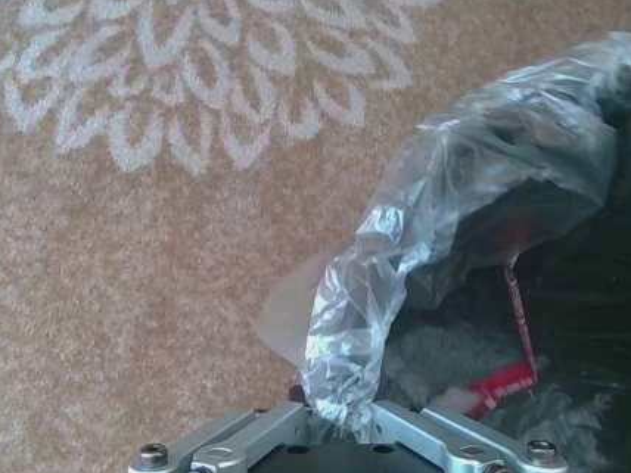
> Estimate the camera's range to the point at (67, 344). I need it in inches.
15.1
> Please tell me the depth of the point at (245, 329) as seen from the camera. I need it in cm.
41.0
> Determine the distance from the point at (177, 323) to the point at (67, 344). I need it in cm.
7.5
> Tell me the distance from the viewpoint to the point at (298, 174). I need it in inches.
17.8
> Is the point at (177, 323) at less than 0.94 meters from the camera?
yep
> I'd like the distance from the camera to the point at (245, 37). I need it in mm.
482
